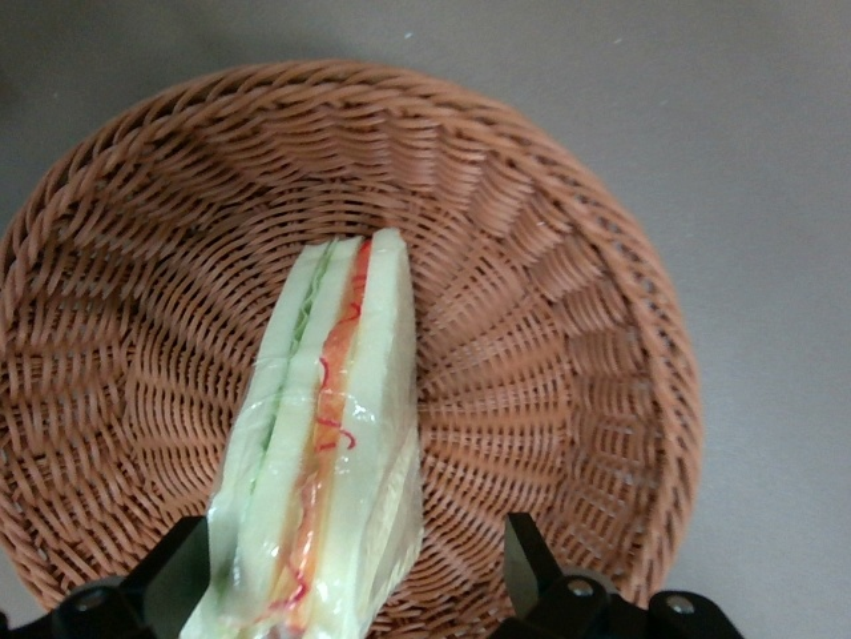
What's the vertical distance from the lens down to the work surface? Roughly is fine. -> 25 cm
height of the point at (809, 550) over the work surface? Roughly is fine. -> 0 cm
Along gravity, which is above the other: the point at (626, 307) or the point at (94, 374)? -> the point at (626, 307)
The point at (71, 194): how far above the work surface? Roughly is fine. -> 6 cm
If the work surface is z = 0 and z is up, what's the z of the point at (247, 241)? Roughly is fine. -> 2 cm
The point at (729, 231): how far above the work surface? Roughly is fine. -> 0 cm
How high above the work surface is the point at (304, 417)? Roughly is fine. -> 10 cm
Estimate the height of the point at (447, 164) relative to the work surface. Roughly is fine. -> 4 cm
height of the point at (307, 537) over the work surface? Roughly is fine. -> 12 cm
